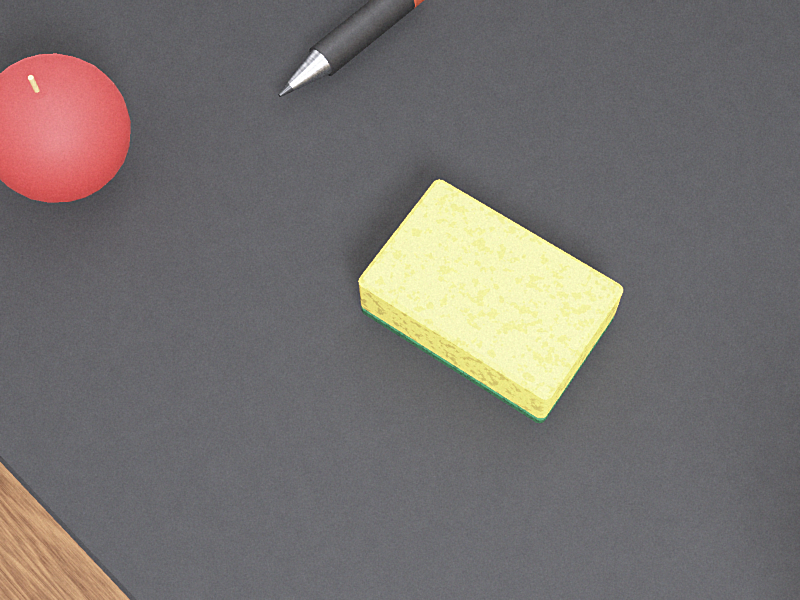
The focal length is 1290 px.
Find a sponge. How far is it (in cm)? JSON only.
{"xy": [489, 299], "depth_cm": 57.1}
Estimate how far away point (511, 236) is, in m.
0.584
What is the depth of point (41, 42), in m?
0.673
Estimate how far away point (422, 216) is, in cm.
58.9
